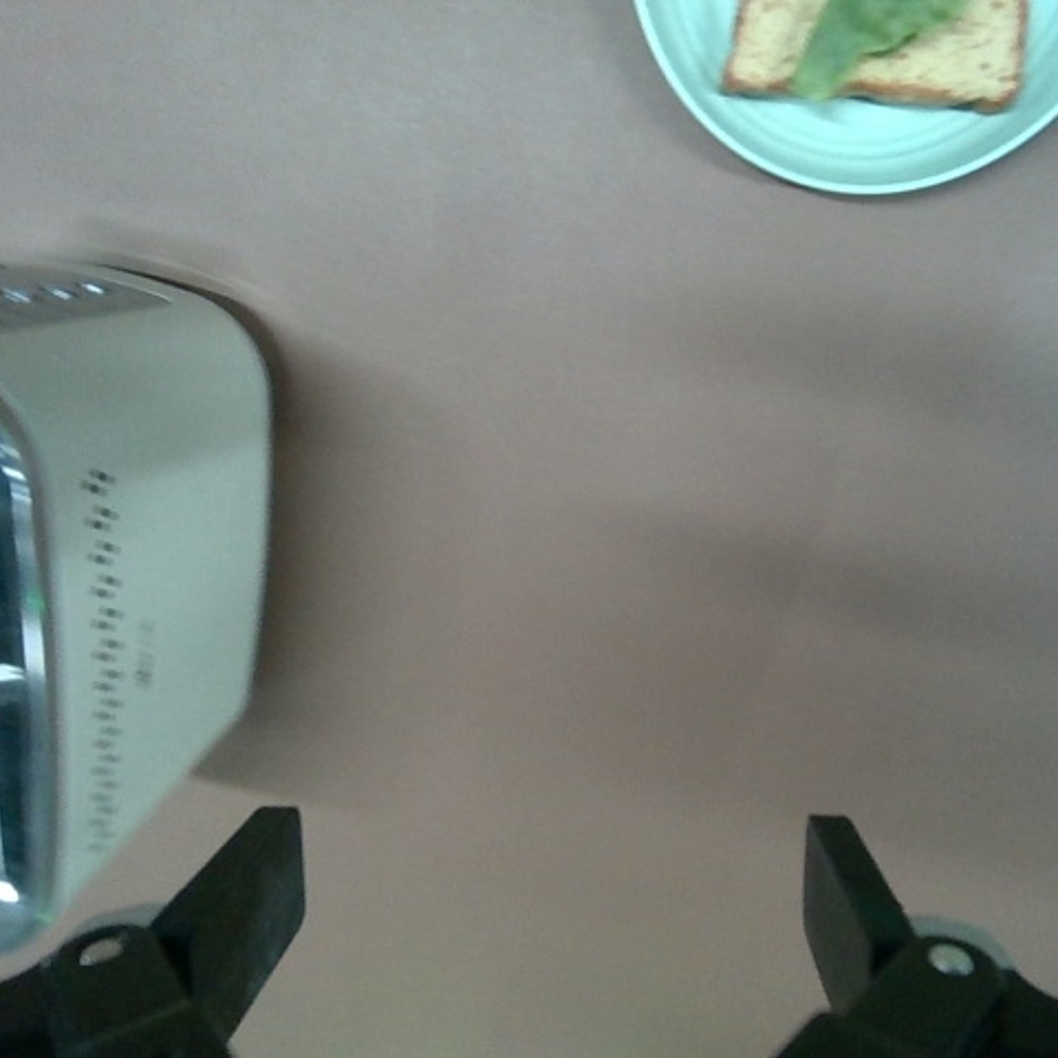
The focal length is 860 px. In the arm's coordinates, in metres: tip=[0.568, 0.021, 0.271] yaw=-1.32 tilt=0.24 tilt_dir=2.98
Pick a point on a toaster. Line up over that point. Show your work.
Toaster: pixel (84, 406)
Going straight down, the gripper lands at: (641, 493)
Error right in the picture ≈ -0.179 m
Error up in the picture ≈ 0.068 m
Picture right, in the arm's axes = (cos(yaw), sin(yaw)) = (cos(-1.32), sin(-1.32)) = (0.248, -0.969)
Picture up, in the arm's axes = (-sin(yaw), cos(yaw)) = (0.969, 0.248)
Move = error right × picture right + error up × picture up = -0.179 × (0.248, -0.969) + 0.068 × (0.969, 0.248) = (0.022, 0.190) m
Goal = tip + move = (0.568, 0.021) + (0.022, 0.190) = (0.590, 0.211) m
Distance to move = √(0.022² + 0.190²) = 0.191 m
Lined up before the move (within 0.02 m)? 0.191 ≥ 0.02, so no
